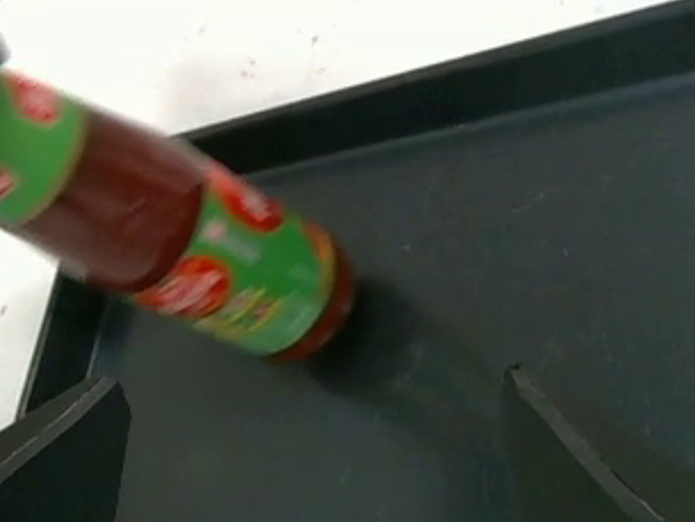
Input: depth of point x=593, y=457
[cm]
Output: 10.3
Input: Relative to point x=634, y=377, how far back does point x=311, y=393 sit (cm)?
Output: 7.3
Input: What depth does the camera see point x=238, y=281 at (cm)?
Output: 29.6
